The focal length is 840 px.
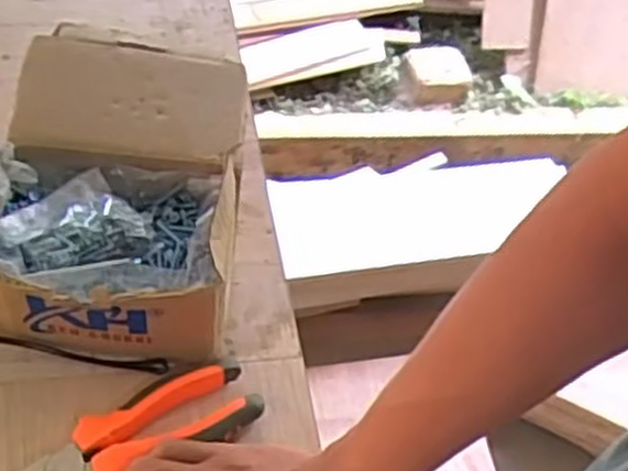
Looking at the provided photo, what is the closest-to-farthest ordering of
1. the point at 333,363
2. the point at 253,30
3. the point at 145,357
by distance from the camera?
1. the point at 145,357
2. the point at 333,363
3. the point at 253,30

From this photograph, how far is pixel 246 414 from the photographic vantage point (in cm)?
54.6

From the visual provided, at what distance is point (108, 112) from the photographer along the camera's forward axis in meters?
0.601

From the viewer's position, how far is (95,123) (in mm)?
595

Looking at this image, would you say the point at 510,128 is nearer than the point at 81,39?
No

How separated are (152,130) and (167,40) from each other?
275 millimetres

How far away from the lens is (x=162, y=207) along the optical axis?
1.937 ft

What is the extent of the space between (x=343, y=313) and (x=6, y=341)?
3.667 feet

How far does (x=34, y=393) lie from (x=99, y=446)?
0.247 ft

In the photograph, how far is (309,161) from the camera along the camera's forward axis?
2691 mm

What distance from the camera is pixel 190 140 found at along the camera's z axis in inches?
23.51

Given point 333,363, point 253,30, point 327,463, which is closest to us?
point 327,463

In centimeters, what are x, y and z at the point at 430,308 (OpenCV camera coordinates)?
(23.1, 14.5, 167.1)

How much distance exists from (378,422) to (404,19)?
2583 mm

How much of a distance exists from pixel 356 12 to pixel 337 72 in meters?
0.238

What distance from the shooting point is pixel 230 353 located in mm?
595

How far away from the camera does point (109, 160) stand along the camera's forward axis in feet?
1.920

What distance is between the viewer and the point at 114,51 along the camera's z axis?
0.627m

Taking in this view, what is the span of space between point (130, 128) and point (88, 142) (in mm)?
32

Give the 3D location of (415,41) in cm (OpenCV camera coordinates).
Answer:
(34.1, -65.6, 285.4)

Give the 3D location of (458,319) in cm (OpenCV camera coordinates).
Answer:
(6.9, 4.1, 40.7)

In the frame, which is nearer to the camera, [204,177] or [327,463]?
[327,463]

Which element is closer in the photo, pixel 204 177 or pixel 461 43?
pixel 204 177
